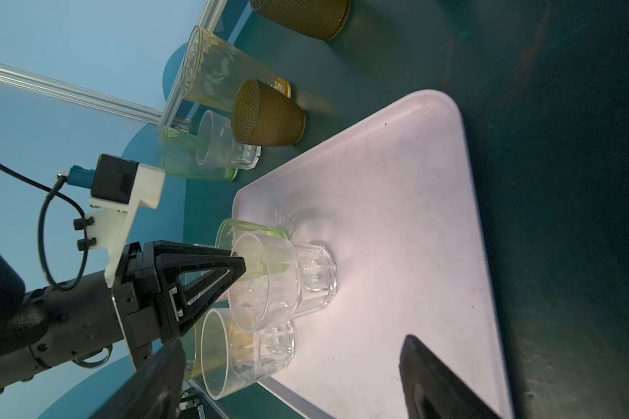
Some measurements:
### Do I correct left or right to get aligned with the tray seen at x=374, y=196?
right

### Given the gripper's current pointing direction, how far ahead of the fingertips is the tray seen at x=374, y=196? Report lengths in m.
about 0.155m

